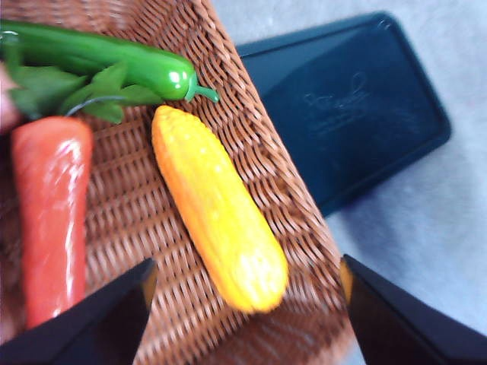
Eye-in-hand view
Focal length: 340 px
Camera distance of the green pepper seen at 100,64, in cm? Return JSON. Answer: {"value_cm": 20.6}
Determine whether the red vegetable seen at 49,214 is within 20 centimetres of the end-effector fingertips. Return JSON. Answer: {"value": true}
Find the left/right offset of the green pepper seen at 100,64 relative to the tips of the gripper. (Unit: cm) Return JSON. Use signs: + is right. Answer: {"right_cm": -8.9}
